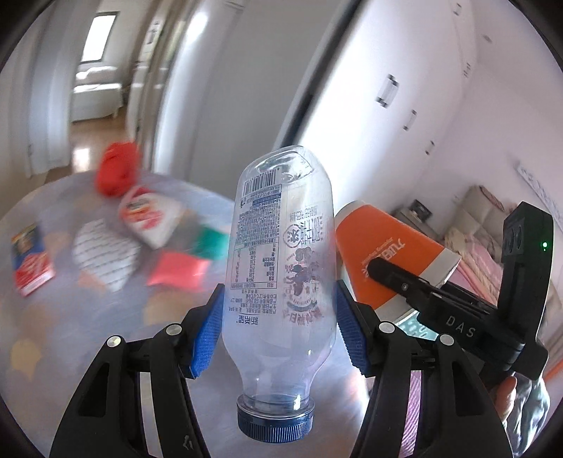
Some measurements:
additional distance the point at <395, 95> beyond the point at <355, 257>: 45.8 cm
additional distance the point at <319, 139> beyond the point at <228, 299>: 44.5 cm
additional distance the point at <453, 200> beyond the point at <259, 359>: 157.9 cm
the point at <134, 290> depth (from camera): 18.6 cm
